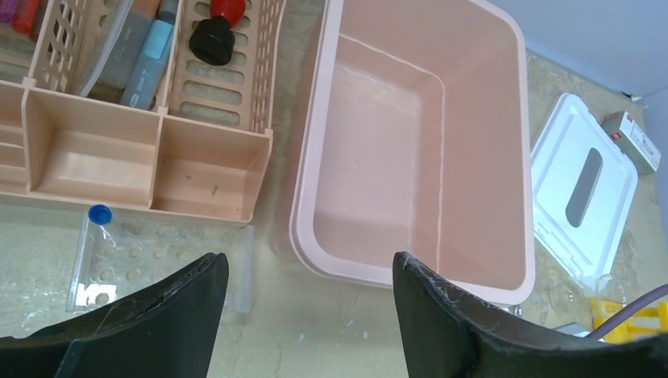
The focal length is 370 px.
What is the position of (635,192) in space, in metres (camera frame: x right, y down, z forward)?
(0.553, 0.007, 0.678)

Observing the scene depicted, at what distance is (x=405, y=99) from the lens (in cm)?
48.2

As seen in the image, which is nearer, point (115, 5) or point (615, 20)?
point (115, 5)

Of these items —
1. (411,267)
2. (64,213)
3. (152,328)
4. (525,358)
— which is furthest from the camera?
(64,213)

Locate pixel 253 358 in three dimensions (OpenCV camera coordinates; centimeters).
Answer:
(-7.4, 15.5, 33.2)

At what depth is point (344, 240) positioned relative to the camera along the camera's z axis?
0.397 m

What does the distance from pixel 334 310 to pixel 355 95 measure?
25.0cm

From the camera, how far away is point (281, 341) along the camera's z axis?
1.136 ft

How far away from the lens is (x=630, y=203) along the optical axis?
66.1 cm

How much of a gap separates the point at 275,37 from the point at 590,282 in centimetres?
54.9

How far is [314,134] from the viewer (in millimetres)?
249

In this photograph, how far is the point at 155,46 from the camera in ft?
1.122

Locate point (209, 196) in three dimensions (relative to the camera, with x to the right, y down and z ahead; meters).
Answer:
(-0.118, 0.007, 0.349)

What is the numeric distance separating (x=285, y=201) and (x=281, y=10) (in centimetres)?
16.7

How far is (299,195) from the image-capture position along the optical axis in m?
0.235

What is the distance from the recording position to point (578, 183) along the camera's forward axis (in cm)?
58.0

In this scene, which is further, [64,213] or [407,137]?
[407,137]

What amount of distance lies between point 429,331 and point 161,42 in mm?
356

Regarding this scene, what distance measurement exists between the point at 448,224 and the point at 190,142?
0.884 ft

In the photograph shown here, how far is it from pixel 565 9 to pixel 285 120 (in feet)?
1.611

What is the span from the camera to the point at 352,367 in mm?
370

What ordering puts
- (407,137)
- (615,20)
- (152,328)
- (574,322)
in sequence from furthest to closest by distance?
(615,20), (574,322), (407,137), (152,328)

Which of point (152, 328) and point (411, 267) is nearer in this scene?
point (152, 328)
